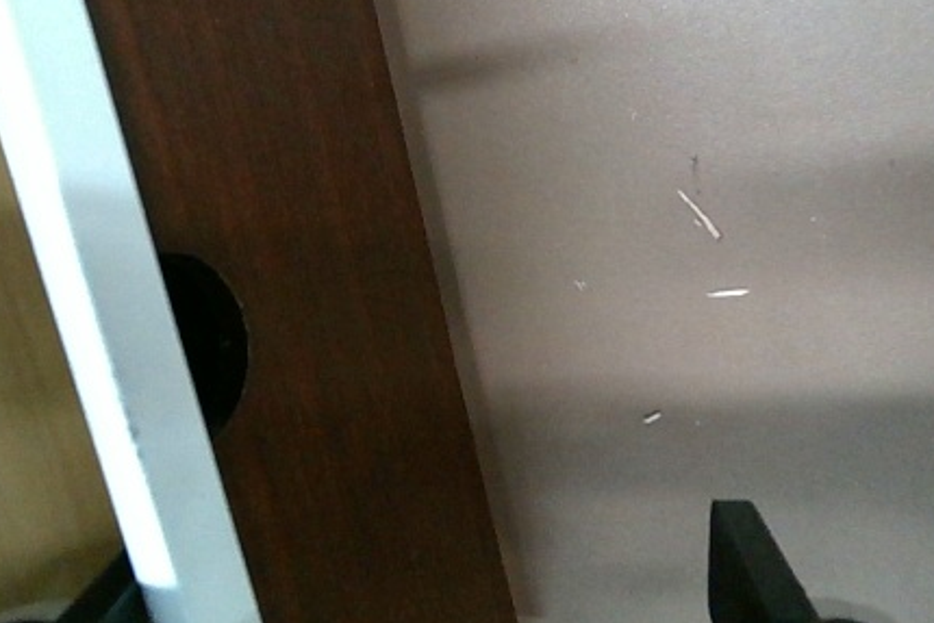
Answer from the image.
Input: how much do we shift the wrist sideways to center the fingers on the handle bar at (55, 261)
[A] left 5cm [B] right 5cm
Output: [A]
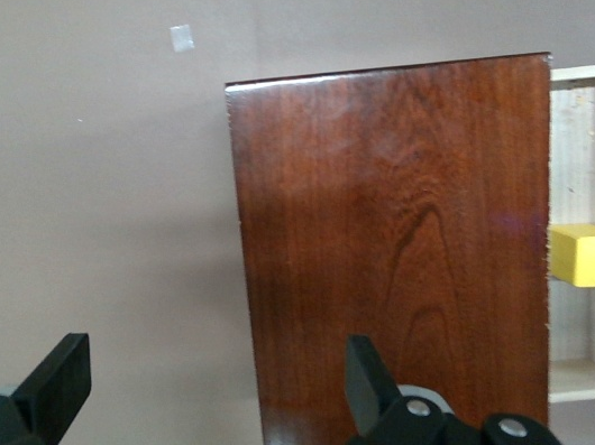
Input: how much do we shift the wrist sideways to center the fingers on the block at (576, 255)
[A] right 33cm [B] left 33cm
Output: [A]
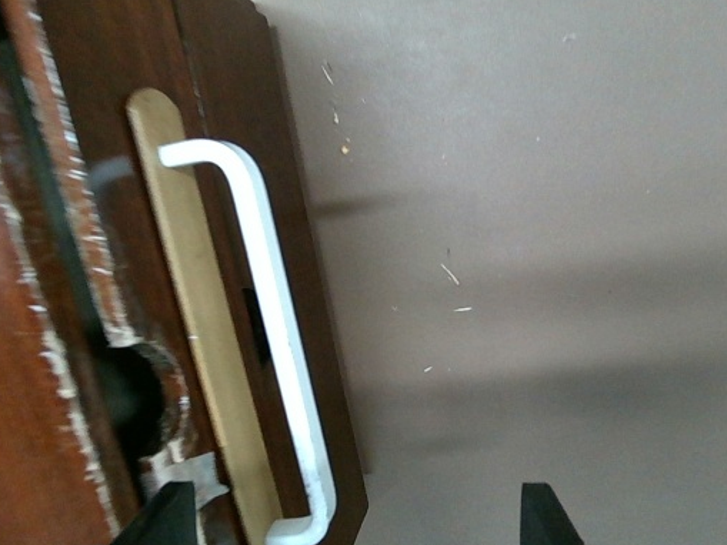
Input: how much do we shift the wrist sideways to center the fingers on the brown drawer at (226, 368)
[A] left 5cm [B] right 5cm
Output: [A]
